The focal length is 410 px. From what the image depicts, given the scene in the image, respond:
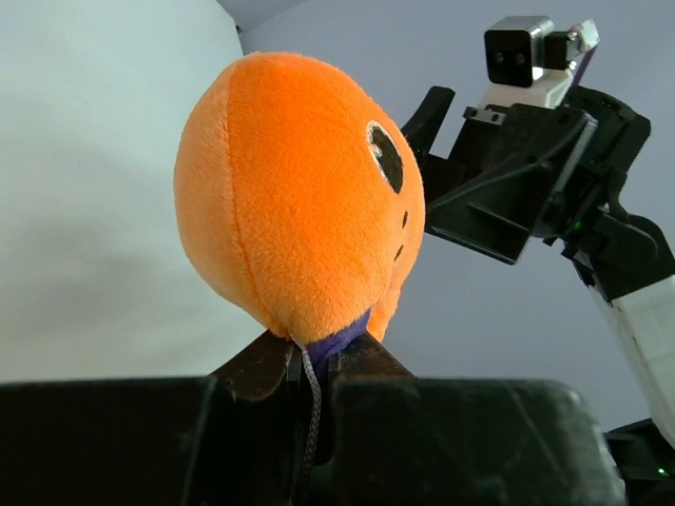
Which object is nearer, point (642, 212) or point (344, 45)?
point (642, 212)

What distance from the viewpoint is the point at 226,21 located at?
77.3cm

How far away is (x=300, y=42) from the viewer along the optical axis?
826 mm

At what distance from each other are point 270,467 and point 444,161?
0.971ft

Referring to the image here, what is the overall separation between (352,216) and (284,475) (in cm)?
6.2

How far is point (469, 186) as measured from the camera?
0.240 metres

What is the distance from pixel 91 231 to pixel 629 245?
41.4 centimetres

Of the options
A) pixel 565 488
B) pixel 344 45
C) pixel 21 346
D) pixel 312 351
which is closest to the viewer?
pixel 565 488

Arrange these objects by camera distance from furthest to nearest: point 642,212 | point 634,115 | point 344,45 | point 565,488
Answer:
point 344,45 → point 642,212 → point 634,115 → point 565,488

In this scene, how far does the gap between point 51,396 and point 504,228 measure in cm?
26.2

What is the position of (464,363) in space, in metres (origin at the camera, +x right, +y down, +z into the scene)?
(0.222, 0.187, 0.737)

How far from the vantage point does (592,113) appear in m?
0.311

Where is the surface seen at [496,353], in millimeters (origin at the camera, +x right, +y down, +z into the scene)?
(274, 167, 723)

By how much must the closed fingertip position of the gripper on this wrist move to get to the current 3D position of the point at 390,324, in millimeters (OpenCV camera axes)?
(100, 106, 622)

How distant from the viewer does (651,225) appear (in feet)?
1.058

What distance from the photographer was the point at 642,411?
667 mm

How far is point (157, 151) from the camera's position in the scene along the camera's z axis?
430 millimetres

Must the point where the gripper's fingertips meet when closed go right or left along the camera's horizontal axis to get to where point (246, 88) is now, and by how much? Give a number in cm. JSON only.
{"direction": "left", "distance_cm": 2.0}

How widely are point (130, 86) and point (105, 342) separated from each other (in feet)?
0.887

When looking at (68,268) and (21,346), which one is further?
(68,268)

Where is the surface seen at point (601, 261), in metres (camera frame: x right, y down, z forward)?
(0.210, 0.002, 0.329)

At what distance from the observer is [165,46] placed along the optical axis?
515mm

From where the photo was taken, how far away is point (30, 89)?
0.300m

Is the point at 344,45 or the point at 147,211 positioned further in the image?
the point at 344,45

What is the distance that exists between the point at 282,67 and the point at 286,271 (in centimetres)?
5.6

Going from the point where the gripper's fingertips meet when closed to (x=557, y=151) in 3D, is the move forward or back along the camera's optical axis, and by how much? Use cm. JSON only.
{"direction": "forward", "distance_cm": 9.5}

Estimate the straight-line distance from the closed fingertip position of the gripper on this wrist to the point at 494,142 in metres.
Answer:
0.205
